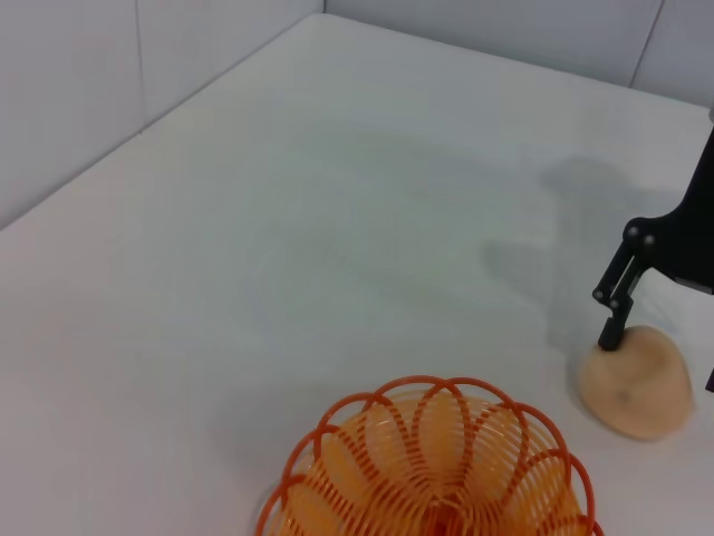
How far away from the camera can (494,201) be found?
566mm

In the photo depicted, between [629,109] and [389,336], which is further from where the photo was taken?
[629,109]

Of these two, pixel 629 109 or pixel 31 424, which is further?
pixel 629 109

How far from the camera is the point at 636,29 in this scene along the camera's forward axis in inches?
29.72

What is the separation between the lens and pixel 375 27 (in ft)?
2.770

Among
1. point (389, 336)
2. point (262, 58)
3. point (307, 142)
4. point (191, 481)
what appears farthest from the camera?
point (262, 58)

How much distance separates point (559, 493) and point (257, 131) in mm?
416

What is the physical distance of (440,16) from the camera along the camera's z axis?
2.688 feet

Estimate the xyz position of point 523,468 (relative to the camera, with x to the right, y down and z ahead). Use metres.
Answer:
(0.083, 0.094, 0.326)

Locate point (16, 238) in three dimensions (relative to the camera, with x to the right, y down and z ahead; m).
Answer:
(-0.221, -0.022, 0.455)

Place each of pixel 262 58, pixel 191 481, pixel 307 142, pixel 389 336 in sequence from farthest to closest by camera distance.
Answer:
1. pixel 262 58
2. pixel 307 142
3. pixel 389 336
4. pixel 191 481

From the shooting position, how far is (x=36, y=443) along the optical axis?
1.108 feet

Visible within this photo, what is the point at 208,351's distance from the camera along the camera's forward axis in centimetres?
39.9

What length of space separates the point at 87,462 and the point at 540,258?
341 mm

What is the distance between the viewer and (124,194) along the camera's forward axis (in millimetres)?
507

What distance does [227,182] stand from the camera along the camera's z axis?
1.766 feet

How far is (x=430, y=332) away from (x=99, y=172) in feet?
0.930

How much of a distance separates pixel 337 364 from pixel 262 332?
0.051 m

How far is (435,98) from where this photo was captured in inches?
27.80

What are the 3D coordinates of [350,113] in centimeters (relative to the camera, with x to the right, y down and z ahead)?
(0.1, -15.2, 65.8)

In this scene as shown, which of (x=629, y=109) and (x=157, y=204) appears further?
(x=629, y=109)

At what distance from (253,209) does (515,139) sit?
28.6cm

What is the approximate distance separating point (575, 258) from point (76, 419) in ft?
1.191
